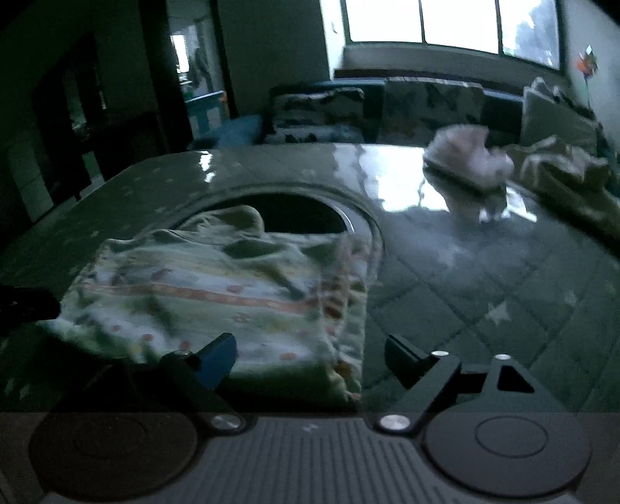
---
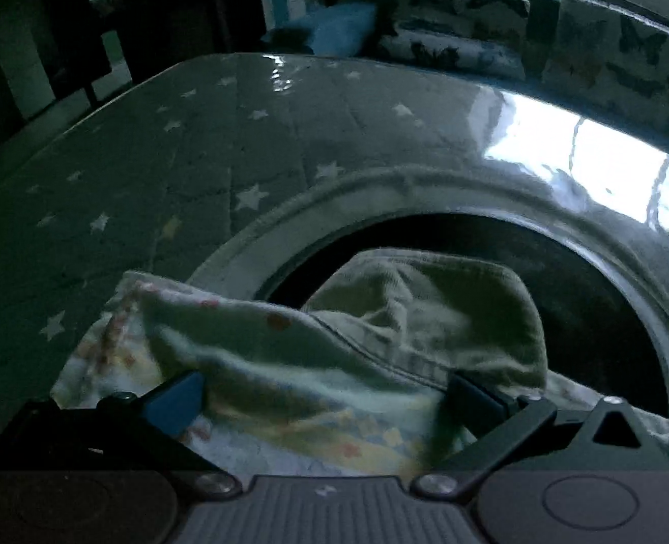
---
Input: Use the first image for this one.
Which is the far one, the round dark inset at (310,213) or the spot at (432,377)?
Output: the round dark inset at (310,213)
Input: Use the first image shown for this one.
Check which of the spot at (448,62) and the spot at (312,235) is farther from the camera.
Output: the spot at (448,62)
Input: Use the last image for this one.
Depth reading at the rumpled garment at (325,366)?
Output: about 14.8 centimeters
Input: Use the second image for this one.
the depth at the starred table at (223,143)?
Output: about 31.7 centimeters
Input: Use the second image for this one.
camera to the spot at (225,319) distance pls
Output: about 16.0 centimeters
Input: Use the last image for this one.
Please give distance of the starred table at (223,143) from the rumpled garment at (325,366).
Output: about 24.7 centimeters
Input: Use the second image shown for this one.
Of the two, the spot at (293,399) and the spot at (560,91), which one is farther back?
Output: the spot at (560,91)
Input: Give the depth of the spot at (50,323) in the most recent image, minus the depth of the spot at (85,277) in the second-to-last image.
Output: -5.3 centimeters
